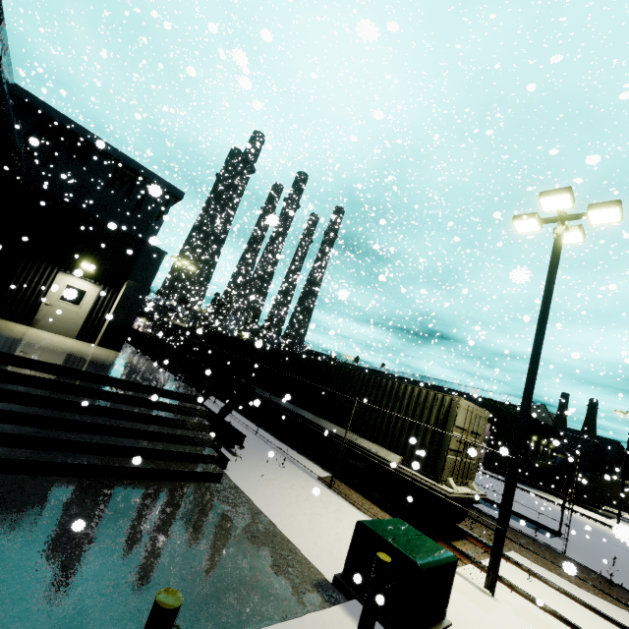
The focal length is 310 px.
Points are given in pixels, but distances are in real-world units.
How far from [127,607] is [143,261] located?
44.1 feet

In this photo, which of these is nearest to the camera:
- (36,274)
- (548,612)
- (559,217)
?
(548,612)

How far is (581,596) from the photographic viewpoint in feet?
28.6

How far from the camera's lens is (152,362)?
14711 millimetres

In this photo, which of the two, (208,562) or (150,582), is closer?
(150,582)

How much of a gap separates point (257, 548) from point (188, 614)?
2014 millimetres

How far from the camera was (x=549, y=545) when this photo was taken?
1277 centimetres

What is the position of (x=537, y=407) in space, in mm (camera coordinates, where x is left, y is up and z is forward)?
(-29418, -12274, 41562)

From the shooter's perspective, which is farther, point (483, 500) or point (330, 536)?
point (483, 500)

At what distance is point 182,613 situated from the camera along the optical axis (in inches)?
152

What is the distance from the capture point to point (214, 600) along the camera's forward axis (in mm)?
4242

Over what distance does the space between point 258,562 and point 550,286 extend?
31.0ft

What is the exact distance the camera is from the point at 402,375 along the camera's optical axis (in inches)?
1911

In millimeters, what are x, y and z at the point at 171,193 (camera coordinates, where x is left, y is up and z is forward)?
(13307, 11295, 29266)

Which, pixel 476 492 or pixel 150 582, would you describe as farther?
pixel 476 492

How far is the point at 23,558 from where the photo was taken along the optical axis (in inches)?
152

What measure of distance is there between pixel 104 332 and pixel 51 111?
21.5m

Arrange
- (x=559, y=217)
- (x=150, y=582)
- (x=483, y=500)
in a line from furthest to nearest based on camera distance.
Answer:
1. (x=483, y=500)
2. (x=559, y=217)
3. (x=150, y=582)

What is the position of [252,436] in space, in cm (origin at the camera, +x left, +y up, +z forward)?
(282, -553, 1420)

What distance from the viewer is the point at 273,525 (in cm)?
684

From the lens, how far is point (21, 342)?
8.73 meters

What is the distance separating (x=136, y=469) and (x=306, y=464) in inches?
283

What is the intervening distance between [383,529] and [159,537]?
3806 mm
